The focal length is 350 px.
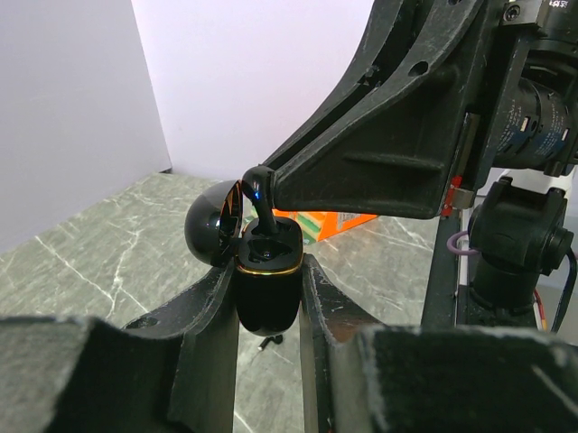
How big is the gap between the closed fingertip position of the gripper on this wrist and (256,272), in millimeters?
37

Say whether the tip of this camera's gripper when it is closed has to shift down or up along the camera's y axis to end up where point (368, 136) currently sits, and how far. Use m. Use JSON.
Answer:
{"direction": "up", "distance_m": 0.052}

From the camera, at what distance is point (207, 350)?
7.3 centimetres

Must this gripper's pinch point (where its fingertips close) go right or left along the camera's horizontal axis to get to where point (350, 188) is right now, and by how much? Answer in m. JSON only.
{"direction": "right", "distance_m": 0.033}

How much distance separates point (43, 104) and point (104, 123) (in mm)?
128

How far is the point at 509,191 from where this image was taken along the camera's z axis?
1.168 ft

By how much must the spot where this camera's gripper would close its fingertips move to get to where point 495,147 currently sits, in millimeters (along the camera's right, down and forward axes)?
(101, -50, 11)

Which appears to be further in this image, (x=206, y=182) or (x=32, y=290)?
(x=206, y=182)

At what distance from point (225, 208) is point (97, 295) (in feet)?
1.592

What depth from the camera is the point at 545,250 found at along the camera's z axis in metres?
0.332

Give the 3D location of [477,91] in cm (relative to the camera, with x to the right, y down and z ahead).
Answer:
(8.2, -5.5, 15.2)

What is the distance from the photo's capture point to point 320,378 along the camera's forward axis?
2.20 inches

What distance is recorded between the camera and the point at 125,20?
758mm

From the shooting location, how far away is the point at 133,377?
0.046 metres

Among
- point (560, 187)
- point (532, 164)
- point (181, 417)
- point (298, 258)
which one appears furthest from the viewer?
point (560, 187)

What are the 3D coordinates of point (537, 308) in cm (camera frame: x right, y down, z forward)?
(30.1, 10.8, 42.1)

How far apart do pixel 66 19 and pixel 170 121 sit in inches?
11.39

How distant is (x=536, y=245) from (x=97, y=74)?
0.817 metres

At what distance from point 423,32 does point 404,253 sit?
0.431m

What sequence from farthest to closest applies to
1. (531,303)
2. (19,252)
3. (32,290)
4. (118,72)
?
(118,72) > (19,252) > (32,290) > (531,303)

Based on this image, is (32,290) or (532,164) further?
(32,290)

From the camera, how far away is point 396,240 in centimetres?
57.1

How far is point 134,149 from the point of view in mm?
851

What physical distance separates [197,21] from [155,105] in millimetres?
247

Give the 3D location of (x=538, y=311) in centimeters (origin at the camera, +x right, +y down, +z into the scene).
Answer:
(30.1, 11.2, 42.0)

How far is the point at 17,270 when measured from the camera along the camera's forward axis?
58.3cm

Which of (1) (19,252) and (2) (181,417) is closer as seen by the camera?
(2) (181,417)
